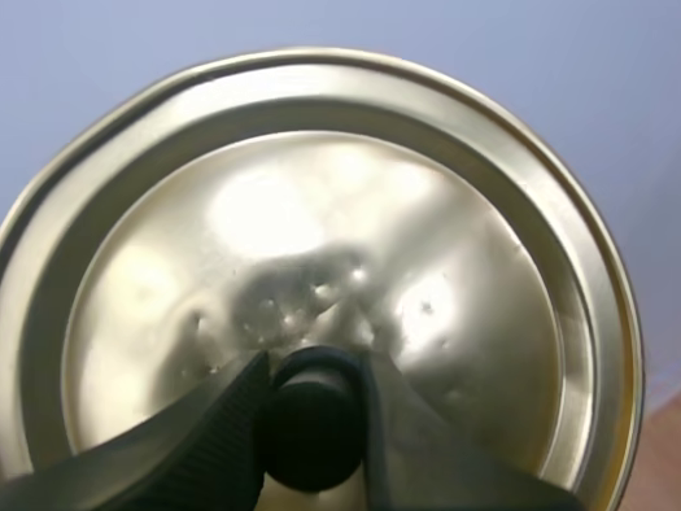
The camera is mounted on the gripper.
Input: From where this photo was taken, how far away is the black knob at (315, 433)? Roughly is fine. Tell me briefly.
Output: The black knob at (315, 433) has a depth from the camera of 11 centimetres.
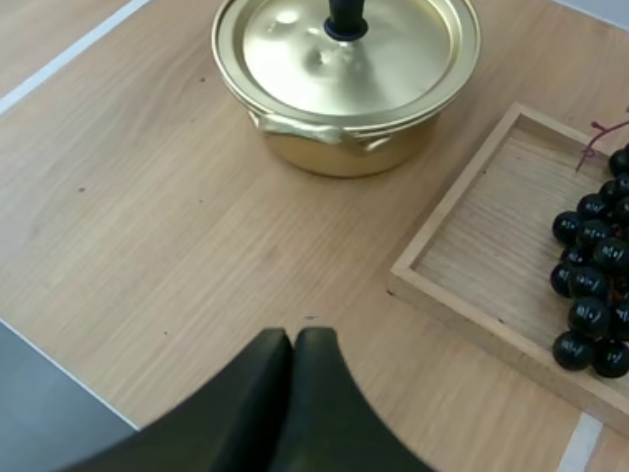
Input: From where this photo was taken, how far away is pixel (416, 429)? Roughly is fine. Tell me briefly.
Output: Pixel (416, 429) has a depth from the camera of 34 centimetres.
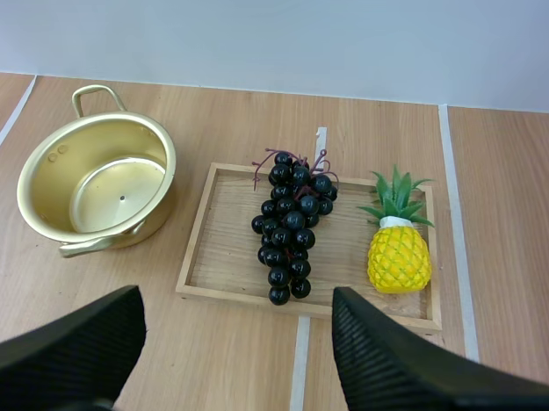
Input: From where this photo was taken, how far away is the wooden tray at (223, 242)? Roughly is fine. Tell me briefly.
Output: The wooden tray at (223, 242) has a depth from the camera of 38 centimetres.
